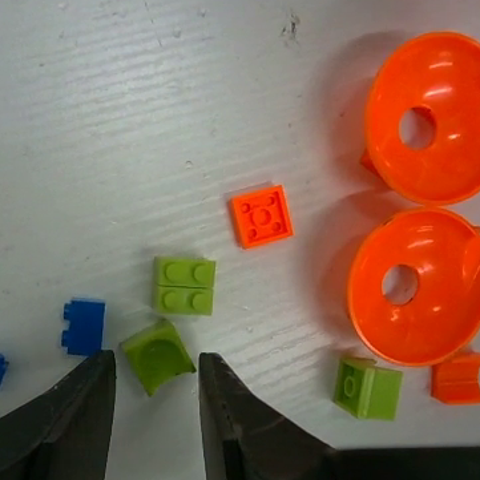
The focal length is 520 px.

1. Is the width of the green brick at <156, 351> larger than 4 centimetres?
no
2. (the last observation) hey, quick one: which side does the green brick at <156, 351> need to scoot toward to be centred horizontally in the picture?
right
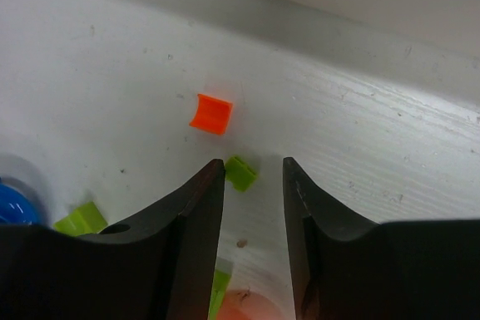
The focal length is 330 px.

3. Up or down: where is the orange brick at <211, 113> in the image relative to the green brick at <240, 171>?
up
